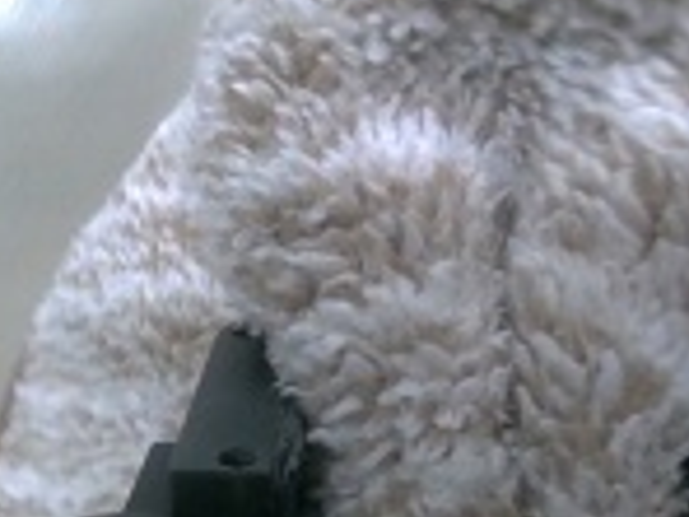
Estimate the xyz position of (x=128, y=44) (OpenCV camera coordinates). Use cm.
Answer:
(-5.6, -5.5, 27.0)

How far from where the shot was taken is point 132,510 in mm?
79

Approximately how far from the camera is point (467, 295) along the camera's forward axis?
3.21 inches

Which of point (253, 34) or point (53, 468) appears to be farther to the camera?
point (53, 468)

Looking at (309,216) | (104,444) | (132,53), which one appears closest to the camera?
(309,216)

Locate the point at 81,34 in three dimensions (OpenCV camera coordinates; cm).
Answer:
(-6.9, -5.8, 27.4)

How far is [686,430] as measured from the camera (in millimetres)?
78

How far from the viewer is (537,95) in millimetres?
85

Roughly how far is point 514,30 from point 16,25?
0.222 m

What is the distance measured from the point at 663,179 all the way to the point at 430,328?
22 millimetres

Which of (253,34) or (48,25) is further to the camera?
(48,25)

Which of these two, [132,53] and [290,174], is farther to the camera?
[132,53]

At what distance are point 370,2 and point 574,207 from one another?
0.026m

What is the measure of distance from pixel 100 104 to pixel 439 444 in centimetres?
19.1

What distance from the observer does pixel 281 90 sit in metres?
0.090

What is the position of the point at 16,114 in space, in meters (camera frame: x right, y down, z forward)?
(-0.078, -0.034, 0.248)

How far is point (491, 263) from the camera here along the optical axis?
3.26 inches

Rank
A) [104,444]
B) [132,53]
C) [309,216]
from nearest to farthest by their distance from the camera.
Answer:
[309,216], [104,444], [132,53]

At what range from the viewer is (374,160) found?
86 mm

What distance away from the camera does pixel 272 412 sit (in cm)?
8.1

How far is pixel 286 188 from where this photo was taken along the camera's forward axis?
8.7 cm

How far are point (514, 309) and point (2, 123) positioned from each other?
0.632 feet
